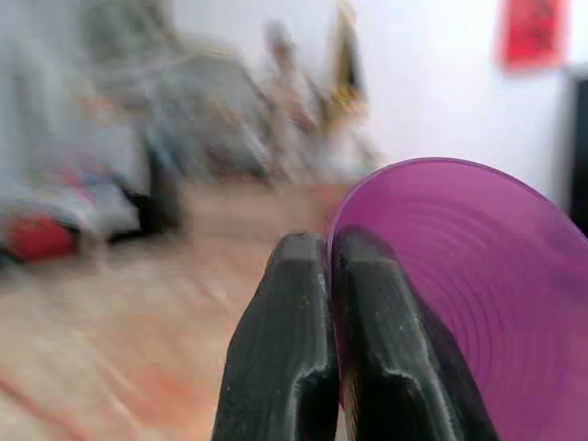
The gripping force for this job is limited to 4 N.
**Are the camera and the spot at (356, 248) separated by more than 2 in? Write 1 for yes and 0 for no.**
1

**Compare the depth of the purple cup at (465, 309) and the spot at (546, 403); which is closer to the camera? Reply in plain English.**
It looks like the spot at (546, 403) is nearer.

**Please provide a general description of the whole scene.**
Dark gripper fingers are in the foreground, with a purple cup at their right. Behind them is a heavily blurred room with a pale floor and a white wall. Various indistinct items stand along the wall and to the left, and a red patch appears on the wall at the upper right.

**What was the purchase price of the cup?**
The photo cannot show that.

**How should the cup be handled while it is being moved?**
Grip it gently by the wall so that the rim is not bent or crushed.

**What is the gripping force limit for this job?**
The gripping force limit is 4 N.

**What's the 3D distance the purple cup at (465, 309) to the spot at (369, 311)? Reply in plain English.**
Straight line: 3.1 in.

